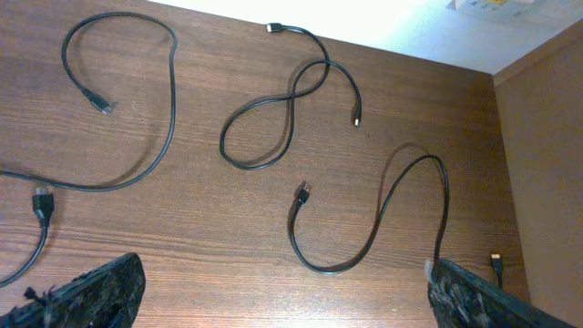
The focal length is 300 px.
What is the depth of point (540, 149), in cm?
55.5
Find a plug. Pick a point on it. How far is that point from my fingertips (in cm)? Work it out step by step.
Where the fingertips would meet: at (288, 272), depth ≈ 9.5 cm
Plug: at (43, 199), depth ≈ 37.8 cm
Ahead = object depth - fingertip depth = 37.8 - 9.5 = 28.3 cm
Right of the fingertips ≈ -31.7 cm
Down from the fingertips ≈ 1.2 cm
Straight-line distance = √(ahead² + right² + down²) = √(28.3² + (-31.7)² + 1.2²) = 42.5 cm
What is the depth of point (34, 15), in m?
0.45
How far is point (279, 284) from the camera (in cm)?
43.1
